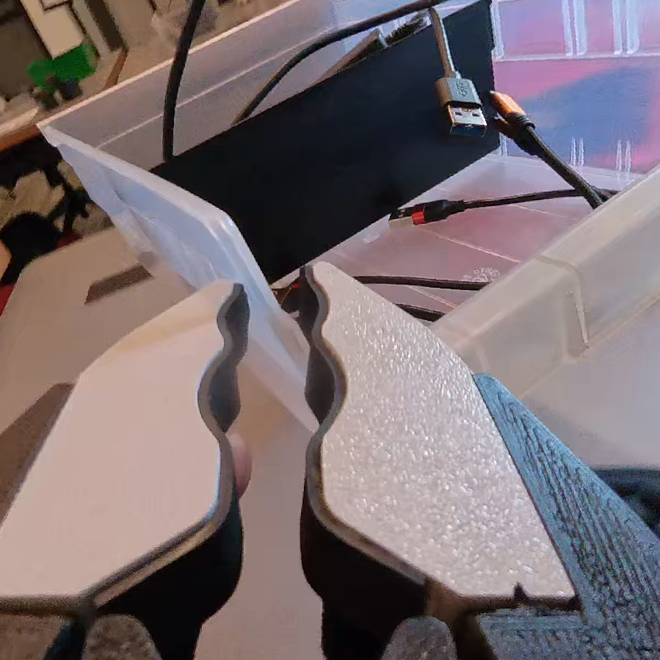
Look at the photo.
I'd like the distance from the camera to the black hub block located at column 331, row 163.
Approx. 23.9 centimetres

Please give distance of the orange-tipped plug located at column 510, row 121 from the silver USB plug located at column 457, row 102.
Approx. 2.4 centimetres

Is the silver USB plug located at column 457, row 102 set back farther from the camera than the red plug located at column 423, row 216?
No

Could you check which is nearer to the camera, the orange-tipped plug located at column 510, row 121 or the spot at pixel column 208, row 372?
The spot at pixel column 208, row 372

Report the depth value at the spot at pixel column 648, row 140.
Approx. 25.6 centimetres

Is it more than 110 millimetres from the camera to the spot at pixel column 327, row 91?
Yes

